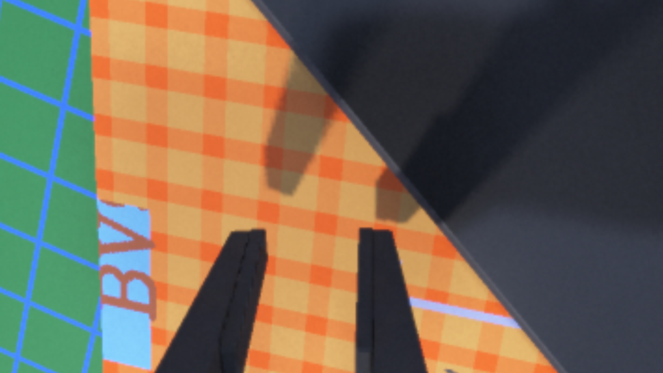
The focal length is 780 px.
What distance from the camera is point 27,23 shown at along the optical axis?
0.446ft

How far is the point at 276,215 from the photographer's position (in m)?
0.136

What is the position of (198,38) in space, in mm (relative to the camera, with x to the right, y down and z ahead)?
(-21, -24, 127)

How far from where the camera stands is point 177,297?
0.148 m

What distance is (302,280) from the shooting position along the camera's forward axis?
0.458 ft

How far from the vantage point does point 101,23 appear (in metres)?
0.131

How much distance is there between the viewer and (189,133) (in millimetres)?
134

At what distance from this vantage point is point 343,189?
0.131 meters

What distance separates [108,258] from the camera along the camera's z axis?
5.87 inches

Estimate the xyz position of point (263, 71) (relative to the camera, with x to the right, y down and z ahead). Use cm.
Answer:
(-1.1, -1.8, 12.6)

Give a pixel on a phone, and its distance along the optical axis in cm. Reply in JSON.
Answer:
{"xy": [656, 135], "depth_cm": 10.5}
